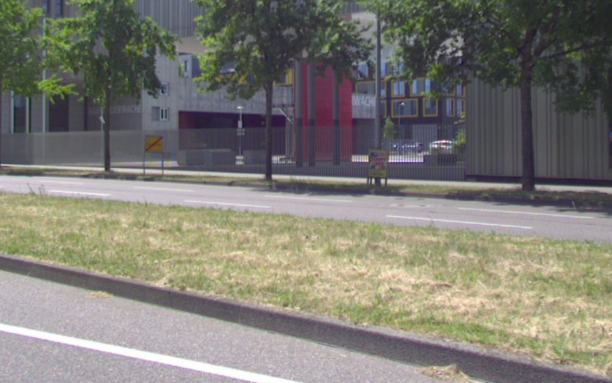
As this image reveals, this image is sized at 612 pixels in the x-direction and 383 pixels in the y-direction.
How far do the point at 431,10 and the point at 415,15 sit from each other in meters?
0.90

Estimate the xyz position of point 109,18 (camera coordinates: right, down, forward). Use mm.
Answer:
(-8491, -7230, 30155)

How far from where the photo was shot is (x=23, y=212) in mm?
12307

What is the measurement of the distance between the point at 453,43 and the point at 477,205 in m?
6.44

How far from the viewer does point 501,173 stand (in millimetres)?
27645

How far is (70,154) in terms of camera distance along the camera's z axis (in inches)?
1806

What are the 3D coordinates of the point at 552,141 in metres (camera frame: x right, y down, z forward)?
(9.00, -1.80, 26.26)

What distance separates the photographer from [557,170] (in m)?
26.3

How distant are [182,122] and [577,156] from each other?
189ft

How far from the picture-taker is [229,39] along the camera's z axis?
83.5ft

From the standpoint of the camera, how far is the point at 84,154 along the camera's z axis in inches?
1773

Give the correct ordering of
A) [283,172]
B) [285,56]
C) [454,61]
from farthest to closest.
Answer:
[283,172] → [285,56] → [454,61]

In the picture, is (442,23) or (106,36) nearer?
(442,23)

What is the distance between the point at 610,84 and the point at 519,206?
5.24m

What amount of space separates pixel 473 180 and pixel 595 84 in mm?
8535

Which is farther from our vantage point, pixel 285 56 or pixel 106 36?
pixel 106 36

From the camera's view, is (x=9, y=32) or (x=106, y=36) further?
(x=9, y=32)

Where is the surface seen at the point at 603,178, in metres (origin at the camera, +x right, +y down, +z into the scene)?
(10.37, -0.48, 25.25)

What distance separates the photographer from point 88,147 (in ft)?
147

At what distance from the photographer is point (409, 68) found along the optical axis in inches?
858

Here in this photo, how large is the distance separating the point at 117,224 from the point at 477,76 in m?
15.6

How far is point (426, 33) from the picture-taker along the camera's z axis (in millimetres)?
22747

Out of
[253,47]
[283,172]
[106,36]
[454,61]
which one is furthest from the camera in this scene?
[283,172]
